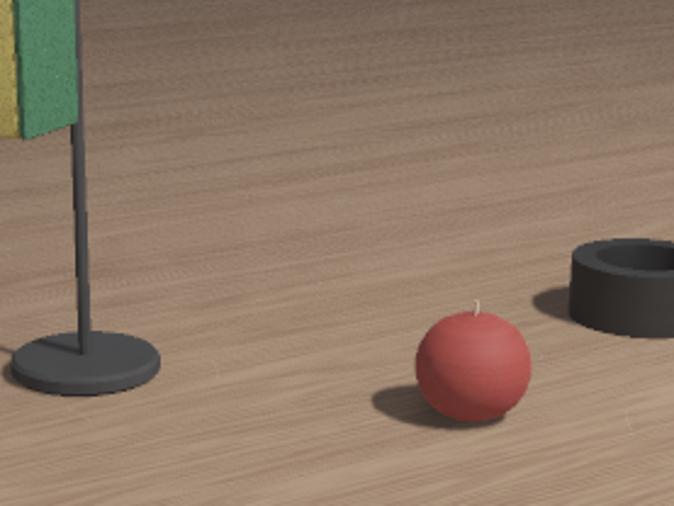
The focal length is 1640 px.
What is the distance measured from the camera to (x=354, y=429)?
1.06m

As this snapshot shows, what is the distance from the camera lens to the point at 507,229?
155.4 cm

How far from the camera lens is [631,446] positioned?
1.04 metres

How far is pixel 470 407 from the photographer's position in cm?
105.2

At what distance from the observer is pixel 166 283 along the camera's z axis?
1.37 meters
